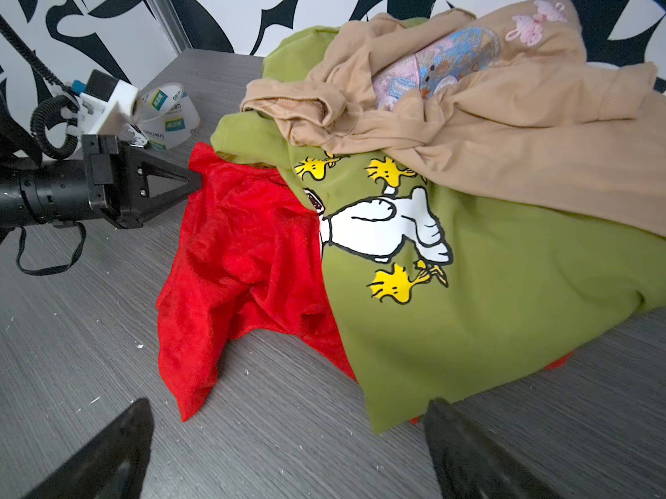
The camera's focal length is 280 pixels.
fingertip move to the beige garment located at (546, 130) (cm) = 20 to the right, then 7 up, then 17 forward
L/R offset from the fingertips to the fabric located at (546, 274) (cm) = 16 to the right
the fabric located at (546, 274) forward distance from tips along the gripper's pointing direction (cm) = 9
